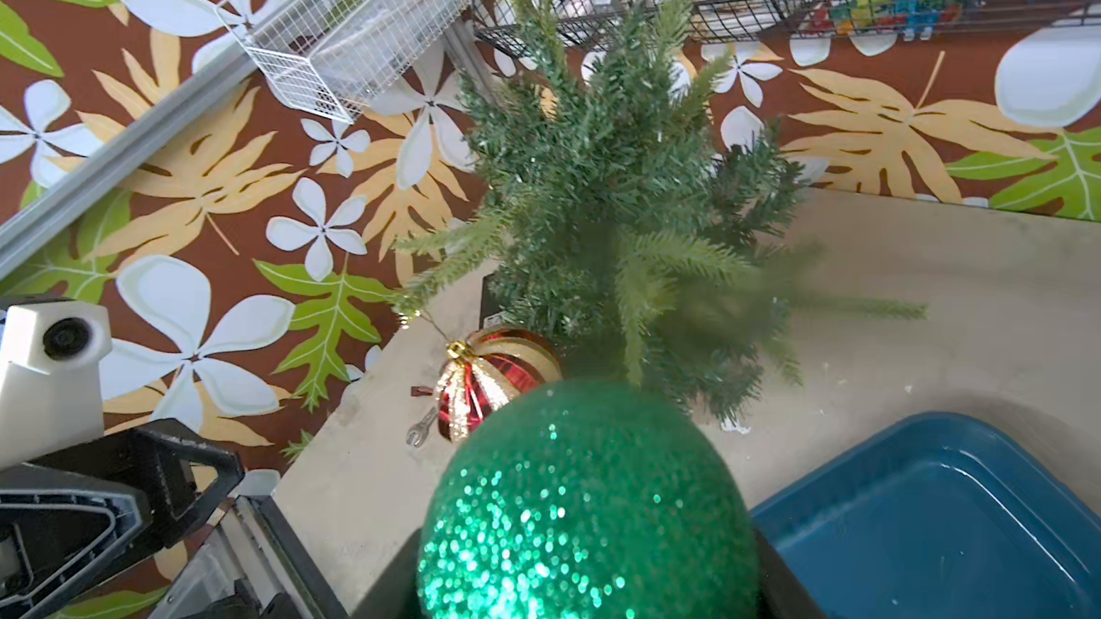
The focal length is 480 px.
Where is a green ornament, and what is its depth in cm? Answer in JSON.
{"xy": [588, 552], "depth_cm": 6.3}
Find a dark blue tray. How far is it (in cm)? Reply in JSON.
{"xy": [985, 593], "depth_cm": 34.9}
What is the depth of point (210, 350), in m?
0.658
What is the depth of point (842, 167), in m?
0.605
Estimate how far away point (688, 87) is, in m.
0.307
